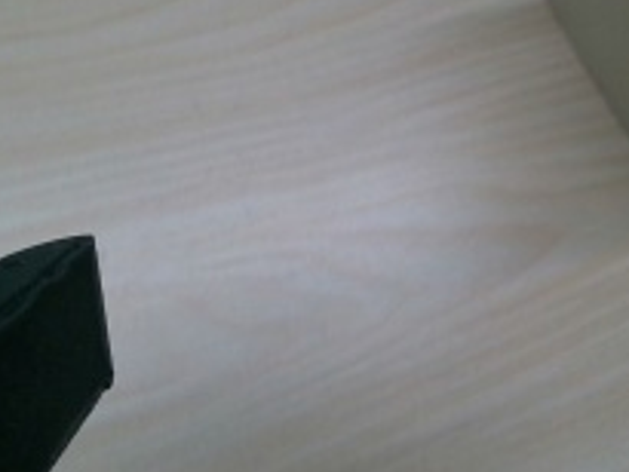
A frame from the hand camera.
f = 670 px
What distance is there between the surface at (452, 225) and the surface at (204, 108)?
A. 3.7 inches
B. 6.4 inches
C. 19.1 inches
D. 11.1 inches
A
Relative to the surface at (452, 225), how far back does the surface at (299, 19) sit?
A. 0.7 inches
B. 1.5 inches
B
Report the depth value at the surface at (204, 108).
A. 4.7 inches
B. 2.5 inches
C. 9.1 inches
C
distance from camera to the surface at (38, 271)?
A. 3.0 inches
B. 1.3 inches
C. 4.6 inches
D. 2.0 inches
A
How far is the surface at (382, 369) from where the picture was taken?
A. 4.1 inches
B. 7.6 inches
B
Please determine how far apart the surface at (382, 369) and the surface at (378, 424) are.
0.6 inches
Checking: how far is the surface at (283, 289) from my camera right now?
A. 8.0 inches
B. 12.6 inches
A
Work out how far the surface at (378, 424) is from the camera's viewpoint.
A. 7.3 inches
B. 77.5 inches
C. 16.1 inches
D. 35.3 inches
A
